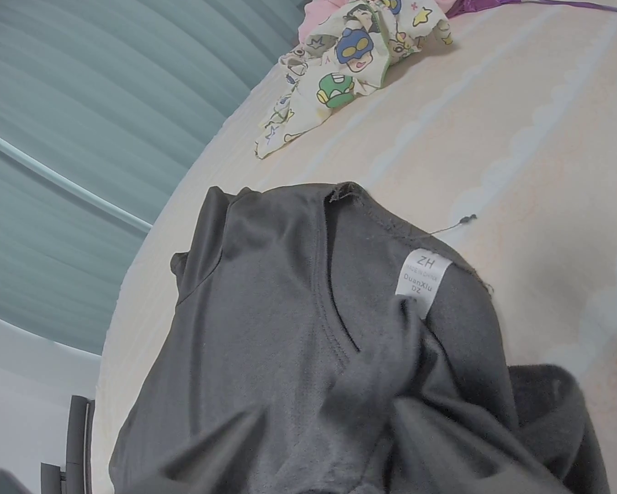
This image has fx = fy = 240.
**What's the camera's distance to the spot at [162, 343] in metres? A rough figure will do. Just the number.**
0.29

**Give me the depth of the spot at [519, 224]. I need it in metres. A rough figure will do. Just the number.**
0.08

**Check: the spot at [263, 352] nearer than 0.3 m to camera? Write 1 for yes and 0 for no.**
1

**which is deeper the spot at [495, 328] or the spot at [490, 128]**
spot at [490, 128]

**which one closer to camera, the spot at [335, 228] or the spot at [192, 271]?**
spot at [335, 228]

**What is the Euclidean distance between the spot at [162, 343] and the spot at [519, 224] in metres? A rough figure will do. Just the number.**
0.40

